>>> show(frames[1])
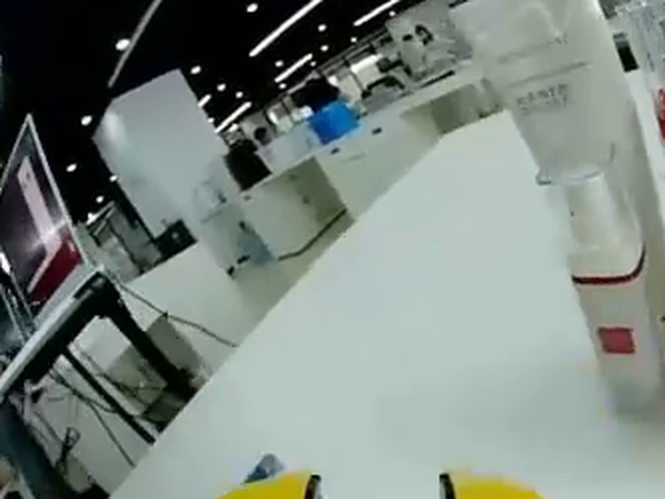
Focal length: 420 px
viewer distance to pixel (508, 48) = 0.136 metres
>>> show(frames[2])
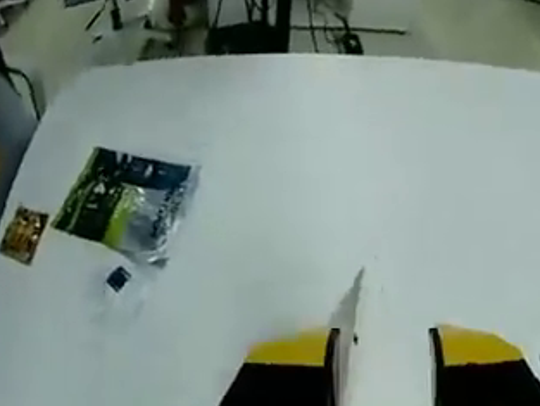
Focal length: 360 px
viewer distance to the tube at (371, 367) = 0.283 metres
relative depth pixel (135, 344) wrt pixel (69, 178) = -0.106 metres
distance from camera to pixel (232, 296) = 0.327 metres
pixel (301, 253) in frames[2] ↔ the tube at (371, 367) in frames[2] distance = 0.125 metres
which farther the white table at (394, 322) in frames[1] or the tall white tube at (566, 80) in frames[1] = the white table
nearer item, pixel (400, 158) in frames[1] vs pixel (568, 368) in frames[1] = pixel (568, 368) in frames[1]
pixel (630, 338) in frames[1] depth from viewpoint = 0.132 metres
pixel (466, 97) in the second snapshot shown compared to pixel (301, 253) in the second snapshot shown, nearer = pixel (301, 253) in the second snapshot shown
